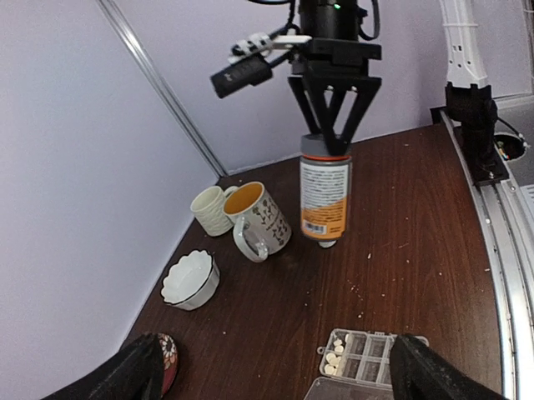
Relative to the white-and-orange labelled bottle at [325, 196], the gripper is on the left.
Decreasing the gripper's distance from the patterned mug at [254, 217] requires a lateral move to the left.
